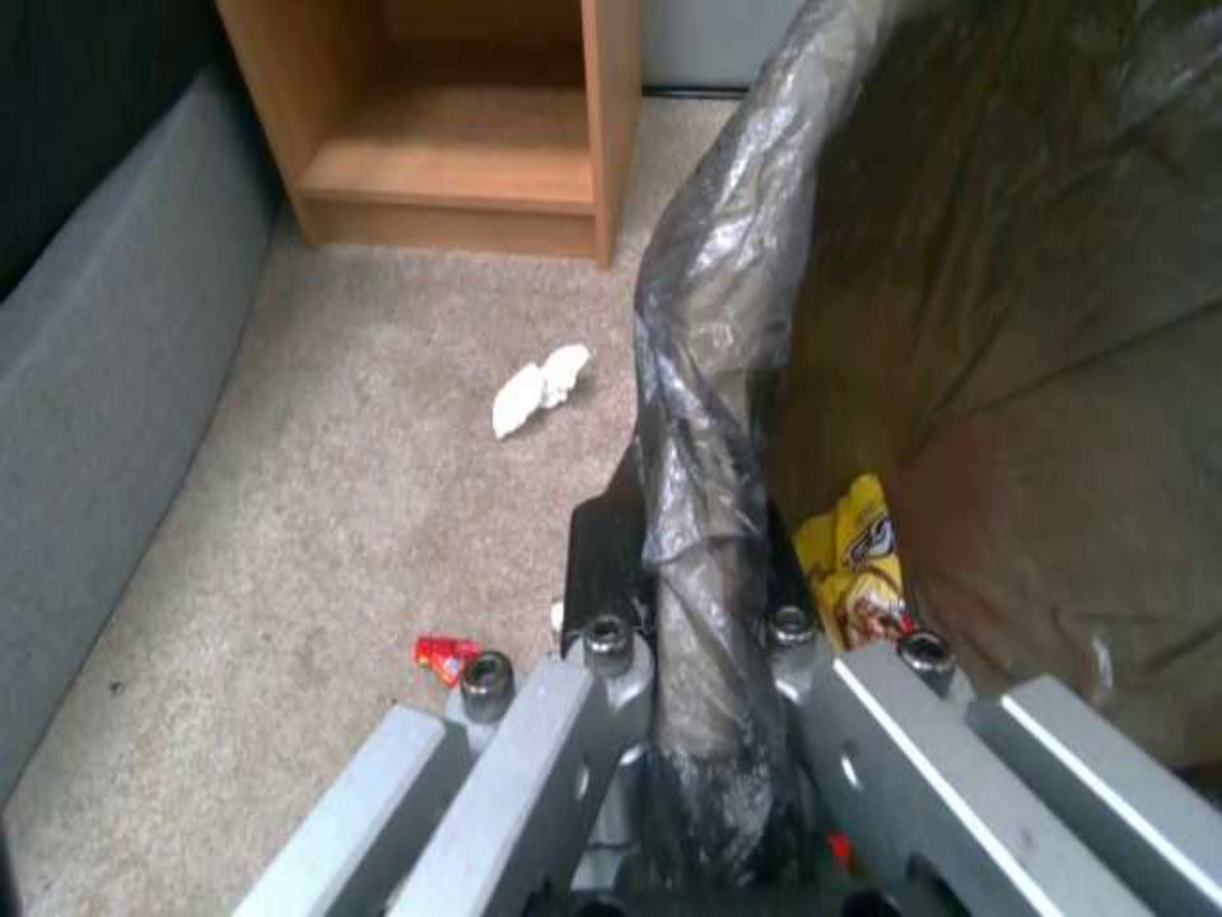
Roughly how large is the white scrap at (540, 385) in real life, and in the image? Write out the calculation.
Physical size ≈ 11.2 cm
Endpoints: (493, 414), (589, 356)
Size in the image = sqrt((589 - 493)^2 + (414 - 356)^2) = 112 px
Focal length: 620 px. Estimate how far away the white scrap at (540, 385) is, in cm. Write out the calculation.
Depth = focal length * physical size / size in the image = 620 * 11.2 / 112 = 62.0 cm
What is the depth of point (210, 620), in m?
0.54
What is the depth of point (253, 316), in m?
0.75
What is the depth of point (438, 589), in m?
0.58
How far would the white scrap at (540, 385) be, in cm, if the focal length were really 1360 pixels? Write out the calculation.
Depth = focal length * physical size / size in the image = 1360 * 11.2 / 112 = 136.0 cm
